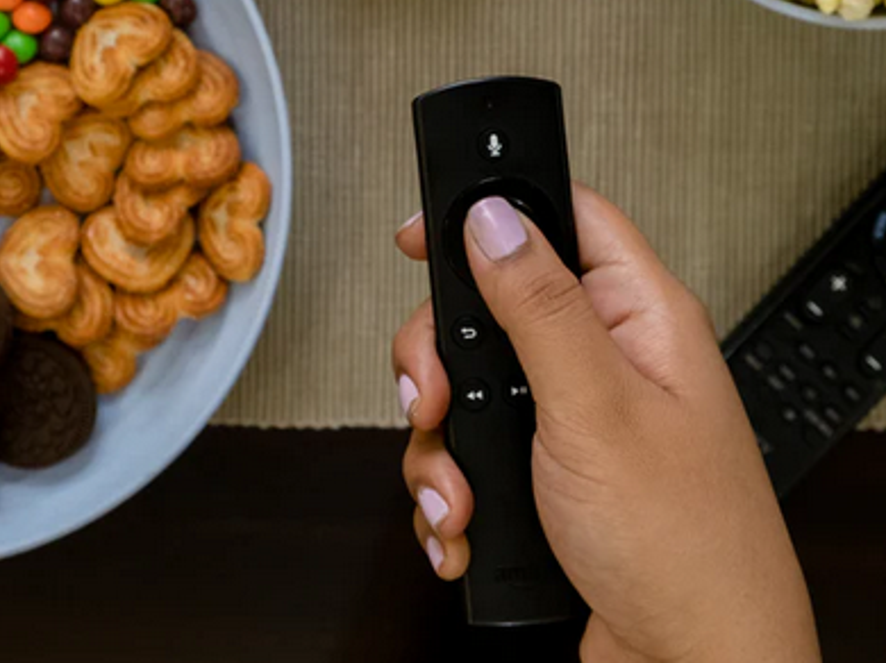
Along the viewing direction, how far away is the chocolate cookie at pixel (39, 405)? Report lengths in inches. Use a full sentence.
The camera is separated from the chocolate cookie at pixel (39, 405) by 27.2 inches.
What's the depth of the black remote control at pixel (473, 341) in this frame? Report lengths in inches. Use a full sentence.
From where the picture was taken, the black remote control at pixel (473, 341) is about 23.5 inches away.
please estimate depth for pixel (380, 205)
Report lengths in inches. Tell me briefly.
Pixel (380, 205) sits 28.5 inches from the camera.
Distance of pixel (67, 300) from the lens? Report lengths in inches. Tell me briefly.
The z-distance from the camera to pixel (67, 300) is 27.2 inches.
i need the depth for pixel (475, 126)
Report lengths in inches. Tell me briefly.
Pixel (475, 126) lies at roughly 23.1 inches from the camera.
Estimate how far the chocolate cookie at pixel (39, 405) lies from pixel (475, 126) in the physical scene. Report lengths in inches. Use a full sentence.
The estimated distance from the chocolate cookie at pixel (39, 405) to pixel (475, 126) is 7.7 inches.
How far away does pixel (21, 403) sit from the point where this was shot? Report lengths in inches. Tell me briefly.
The range from the camera to pixel (21, 403) is 27.2 inches.
